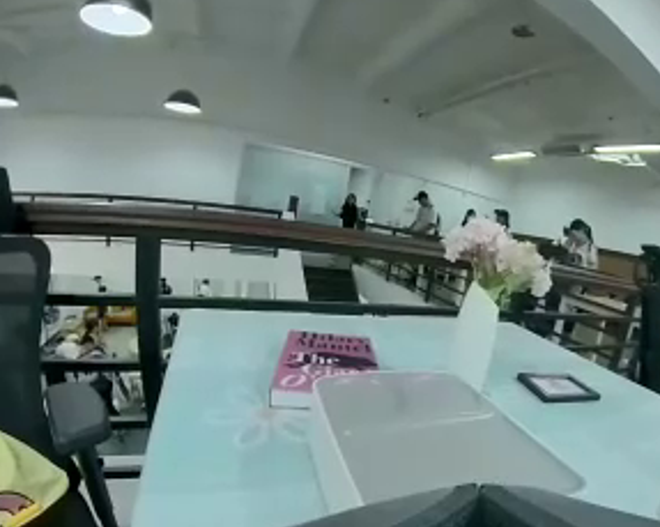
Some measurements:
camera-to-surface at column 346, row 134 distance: 5.99 metres
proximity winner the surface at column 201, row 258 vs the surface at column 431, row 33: the surface at column 431, row 33
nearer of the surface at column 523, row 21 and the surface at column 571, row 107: the surface at column 523, row 21
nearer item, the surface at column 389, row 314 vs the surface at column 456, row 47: the surface at column 389, row 314
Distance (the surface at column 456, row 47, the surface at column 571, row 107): 1.92 metres
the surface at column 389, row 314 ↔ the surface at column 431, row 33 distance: 4.31 metres
